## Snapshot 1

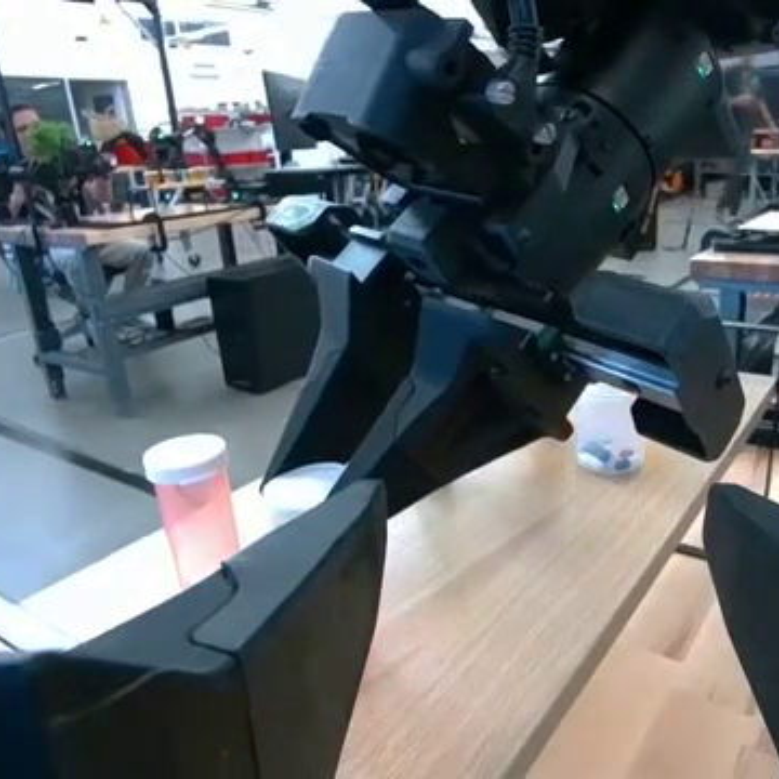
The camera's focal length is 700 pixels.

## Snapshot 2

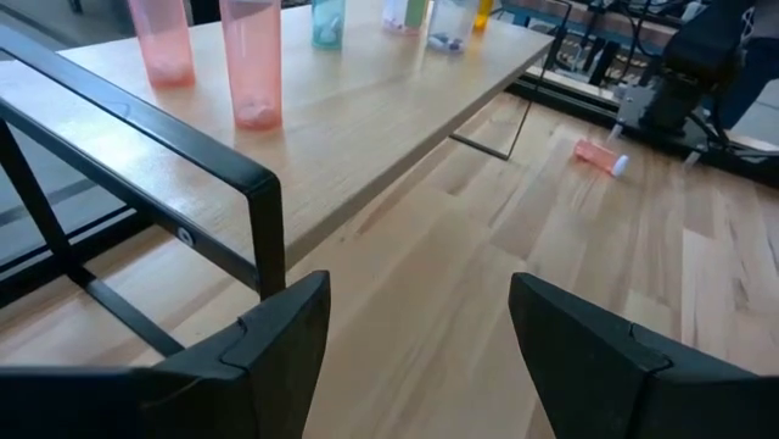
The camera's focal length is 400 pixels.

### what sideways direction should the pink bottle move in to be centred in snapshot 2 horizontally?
Right

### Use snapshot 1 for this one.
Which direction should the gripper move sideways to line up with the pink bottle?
Left

